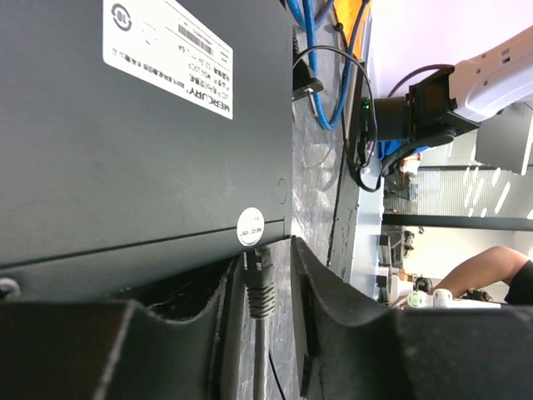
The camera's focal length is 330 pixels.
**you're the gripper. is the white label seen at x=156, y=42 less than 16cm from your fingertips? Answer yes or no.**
Yes.

